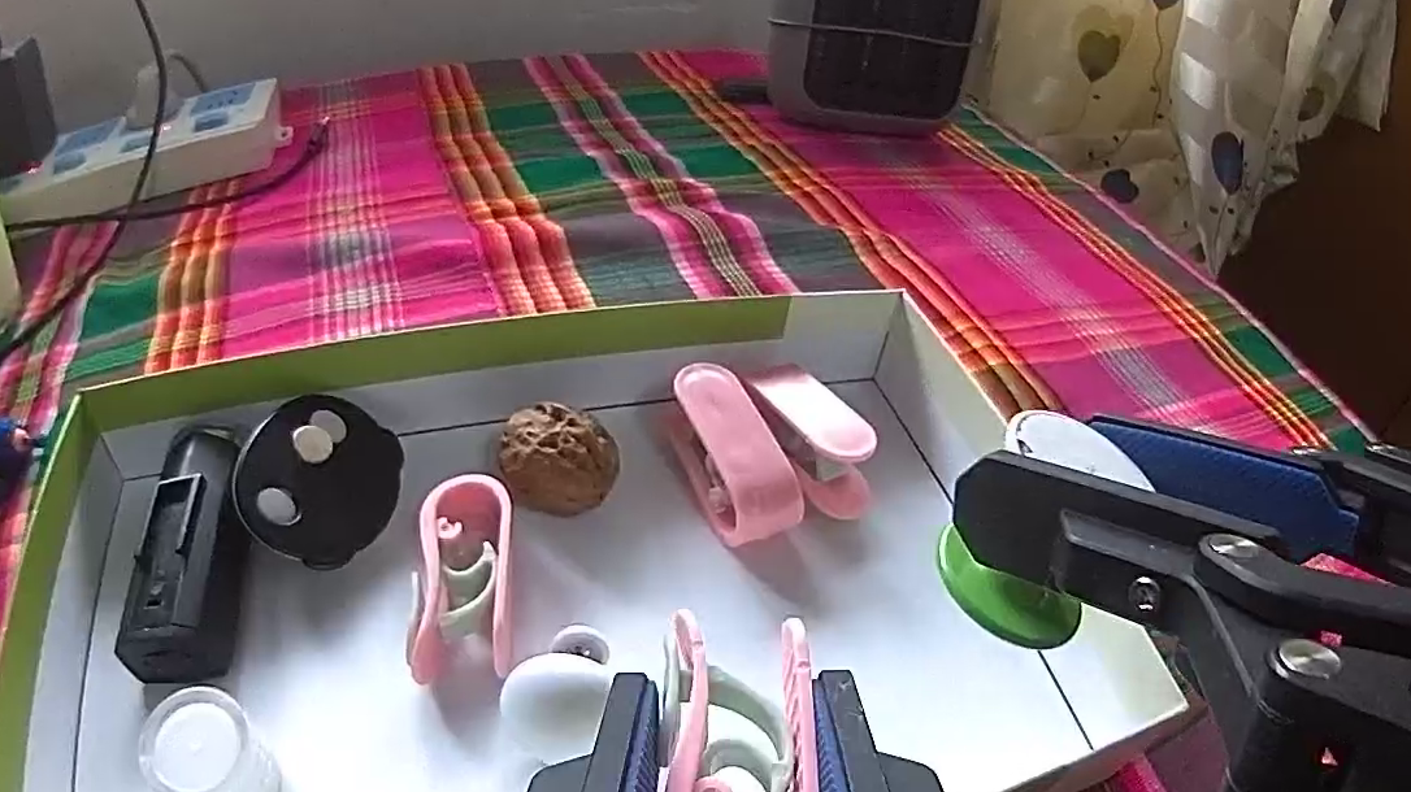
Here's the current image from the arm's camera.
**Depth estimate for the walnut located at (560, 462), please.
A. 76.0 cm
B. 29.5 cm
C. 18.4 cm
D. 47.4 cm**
C.

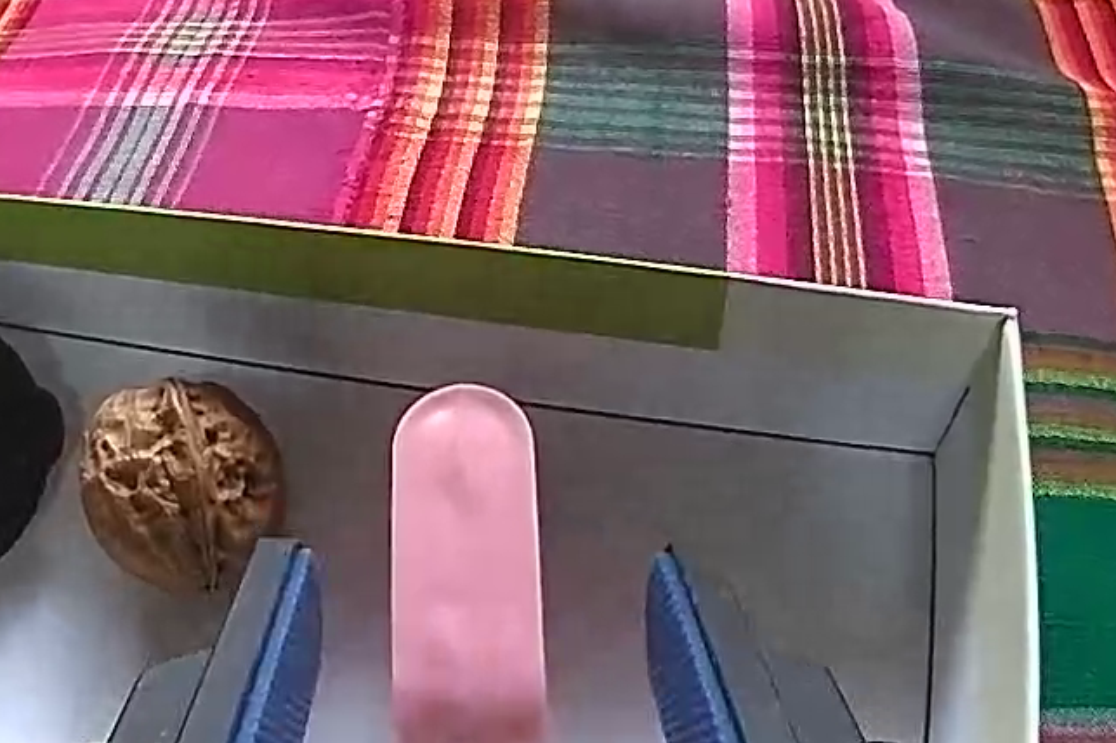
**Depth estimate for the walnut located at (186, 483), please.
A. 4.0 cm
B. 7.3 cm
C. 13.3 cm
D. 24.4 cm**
C.

